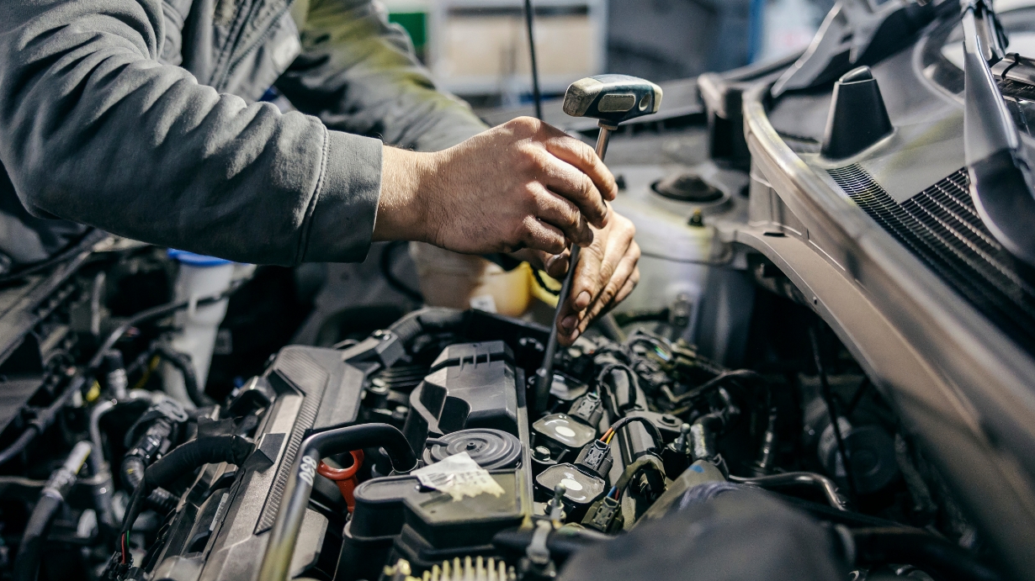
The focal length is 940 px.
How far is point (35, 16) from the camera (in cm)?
76.7
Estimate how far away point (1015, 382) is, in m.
0.535
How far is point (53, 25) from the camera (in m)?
0.768
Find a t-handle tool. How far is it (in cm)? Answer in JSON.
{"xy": [607, 116], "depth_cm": 82.6}
